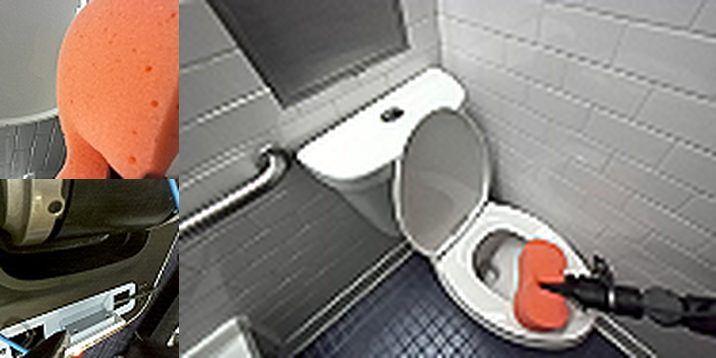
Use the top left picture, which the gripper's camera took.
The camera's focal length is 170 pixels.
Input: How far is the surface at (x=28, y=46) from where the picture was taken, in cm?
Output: 37.8 centimeters
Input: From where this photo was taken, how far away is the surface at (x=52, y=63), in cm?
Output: 39.3 centimeters
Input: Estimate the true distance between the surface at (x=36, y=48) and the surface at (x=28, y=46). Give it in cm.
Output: 1.7 centimeters
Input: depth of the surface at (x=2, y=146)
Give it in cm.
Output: 72.4 centimeters
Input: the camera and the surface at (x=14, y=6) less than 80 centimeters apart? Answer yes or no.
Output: yes
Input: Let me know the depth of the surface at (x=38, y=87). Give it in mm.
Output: 397 millimeters
